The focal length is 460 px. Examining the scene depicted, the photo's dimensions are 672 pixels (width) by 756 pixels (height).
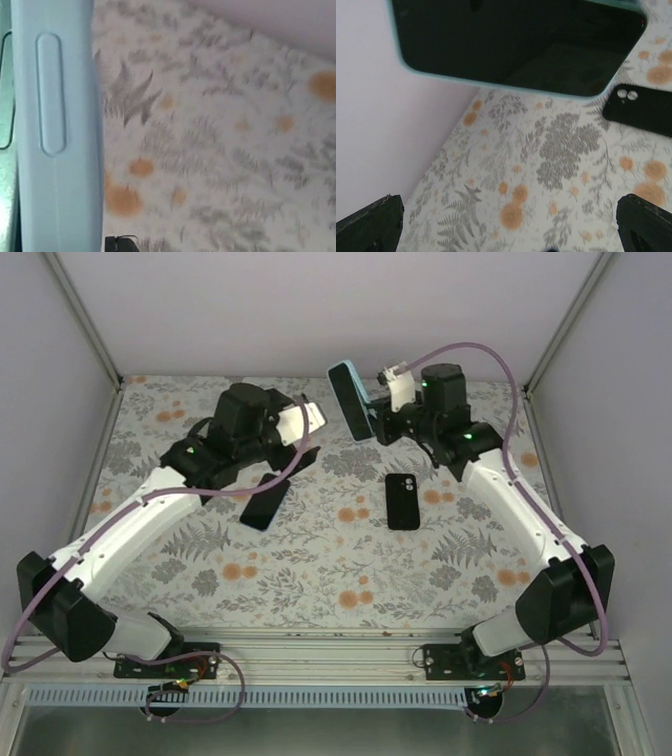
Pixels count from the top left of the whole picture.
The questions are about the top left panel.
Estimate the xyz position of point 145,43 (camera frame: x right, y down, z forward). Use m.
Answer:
(-0.028, -0.097, 0.537)

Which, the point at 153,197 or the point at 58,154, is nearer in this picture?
the point at 58,154

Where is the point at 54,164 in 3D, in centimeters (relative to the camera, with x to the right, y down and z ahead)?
(-1.6, 0.6, 6.4)

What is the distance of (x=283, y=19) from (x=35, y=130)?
496 mm

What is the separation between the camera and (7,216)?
6.7 cm

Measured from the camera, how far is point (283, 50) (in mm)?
527

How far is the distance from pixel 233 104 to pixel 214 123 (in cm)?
3.1

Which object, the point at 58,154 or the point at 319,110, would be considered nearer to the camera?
the point at 58,154

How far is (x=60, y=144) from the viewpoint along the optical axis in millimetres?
63

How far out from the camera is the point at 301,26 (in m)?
0.517

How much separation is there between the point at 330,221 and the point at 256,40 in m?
0.216

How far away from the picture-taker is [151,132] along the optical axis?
466 millimetres

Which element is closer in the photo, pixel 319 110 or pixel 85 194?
pixel 85 194

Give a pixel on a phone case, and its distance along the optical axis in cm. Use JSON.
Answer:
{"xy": [59, 59], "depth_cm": 6.2}

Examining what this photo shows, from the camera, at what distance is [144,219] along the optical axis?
414 mm

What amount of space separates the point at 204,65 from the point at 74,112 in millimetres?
459

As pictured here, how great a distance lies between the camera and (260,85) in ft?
1.638

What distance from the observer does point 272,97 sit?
0.490 m
